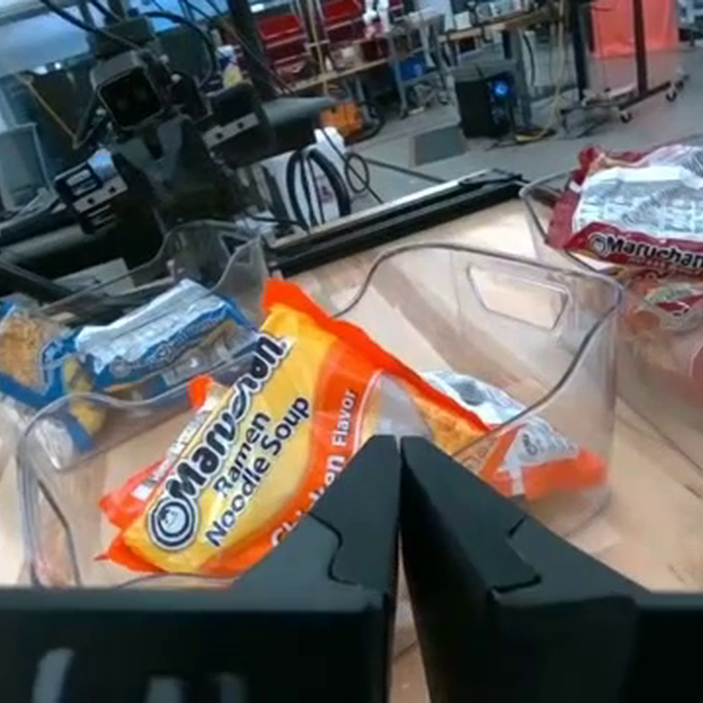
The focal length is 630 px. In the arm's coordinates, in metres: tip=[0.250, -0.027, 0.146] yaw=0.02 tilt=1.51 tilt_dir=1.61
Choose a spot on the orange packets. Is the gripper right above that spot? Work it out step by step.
Orange packets: pixel (227, 475)
Where the gripper would land: below the image
Offset right in the image ≈ -0.073 m
Offset up in the image ≈ 0.118 m
Image right, in the arm's axes = (cos(yaw), sin(yaw)) = (cos(0.02), sin(0.02)) = (1.000, 0.020)
Image up, in the arm's axes = (-sin(yaw), cos(yaw)) = (-0.020, 1.000)
Move = offset right × image right + offset up × image up = -0.073 × (1.000, 0.020) + 0.118 × (-0.020, 1.000) = (-0.075, 0.117) m
Goal = tip + move = (0.250, -0.027) + (-0.075, 0.117) = (0.175, 0.090) m
Distance to move = √((-0.075)² + 0.117²) = 0.139 m
Lined up (within 0.02 m)? 0.139 ≥ 0.02, so no
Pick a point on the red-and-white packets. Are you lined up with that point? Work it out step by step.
Red-and-white packets: pixel (682, 211)
Where the gripper would land: below the image
Offset right in the image ≈ 0.188 m
Offset up in the image ≈ 0.282 m
Image right, in the arm's axes = (cos(yaw), sin(yaw)) = (cos(0.02), sin(0.02)) = (1.000, 0.020)
Image up, in the arm's axes = (-sin(yaw), cos(yaw)) = (-0.020, 1.000)
Move = offset right × image right + offset up × image up = 0.188 × (1.000, 0.020) + 0.282 × (-0.020, 1.000) = (0.182, 0.286) m
Goal = tip + move = (0.250, -0.027) + (0.182, 0.286) = (0.432, 0.259) m
Distance to move = √(0.182² + 0.286²) = 0.339 m
Lined up (within 0.02 m)? 0.339 ≥ 0.02, so no
